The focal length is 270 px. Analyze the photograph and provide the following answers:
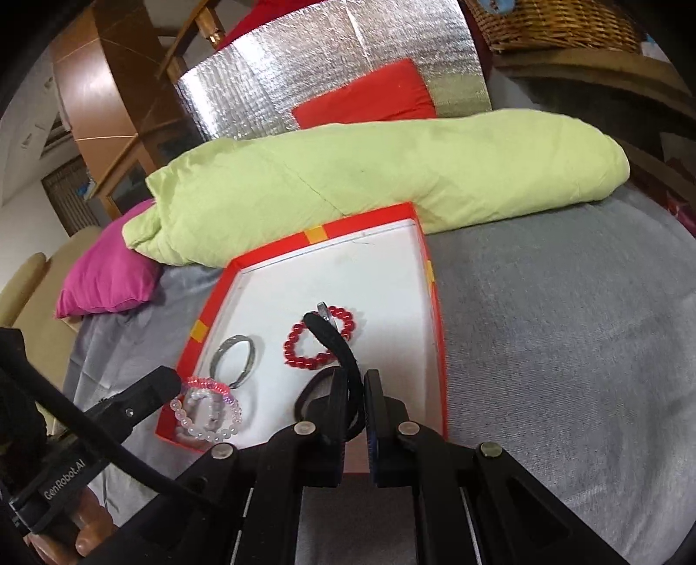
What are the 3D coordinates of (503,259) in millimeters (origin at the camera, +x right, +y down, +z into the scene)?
(145, -45, 225)

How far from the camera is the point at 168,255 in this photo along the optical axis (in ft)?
1.297

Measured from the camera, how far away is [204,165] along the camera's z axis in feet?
1.227

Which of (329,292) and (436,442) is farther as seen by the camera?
(329,292)

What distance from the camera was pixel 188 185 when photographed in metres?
0.347

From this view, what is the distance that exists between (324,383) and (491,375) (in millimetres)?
119

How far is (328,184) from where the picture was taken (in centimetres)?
28.8

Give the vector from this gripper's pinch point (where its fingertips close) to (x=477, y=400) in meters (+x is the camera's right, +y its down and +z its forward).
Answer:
(0.079, 0.023, 0.021)

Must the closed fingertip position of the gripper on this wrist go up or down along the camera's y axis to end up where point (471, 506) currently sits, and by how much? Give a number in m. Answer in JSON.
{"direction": "down", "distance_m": 0.024}

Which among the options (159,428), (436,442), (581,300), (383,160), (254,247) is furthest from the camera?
(254,247)

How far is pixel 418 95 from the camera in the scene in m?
0.565

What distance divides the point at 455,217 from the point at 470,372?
0.599 feet

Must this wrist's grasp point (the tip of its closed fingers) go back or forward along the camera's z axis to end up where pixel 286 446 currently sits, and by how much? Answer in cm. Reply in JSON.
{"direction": "back", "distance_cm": 6.0}

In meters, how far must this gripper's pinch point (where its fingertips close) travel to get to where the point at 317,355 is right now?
0.081

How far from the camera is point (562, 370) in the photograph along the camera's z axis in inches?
5.40

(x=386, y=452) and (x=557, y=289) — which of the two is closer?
(x=386, y=452)

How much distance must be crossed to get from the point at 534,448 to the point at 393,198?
273 millimetres

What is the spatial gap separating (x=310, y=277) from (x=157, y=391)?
0.207 m

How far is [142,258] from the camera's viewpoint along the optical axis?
0.434 m

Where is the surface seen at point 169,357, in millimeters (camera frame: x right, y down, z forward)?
(-267, 74, 318)

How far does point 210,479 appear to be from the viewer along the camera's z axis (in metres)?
0.052

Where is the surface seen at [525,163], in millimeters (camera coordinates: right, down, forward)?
(190, -158, 219)

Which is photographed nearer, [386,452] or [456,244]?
[386,452]

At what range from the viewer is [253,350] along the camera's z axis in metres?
0.247

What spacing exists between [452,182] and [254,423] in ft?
0.989

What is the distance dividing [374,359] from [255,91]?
939mm

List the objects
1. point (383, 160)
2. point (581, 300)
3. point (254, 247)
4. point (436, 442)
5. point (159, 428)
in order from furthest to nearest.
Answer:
point (254, 247) > point (383, 160) > point (159, 428) > point (581, 300) > point (436, 442)
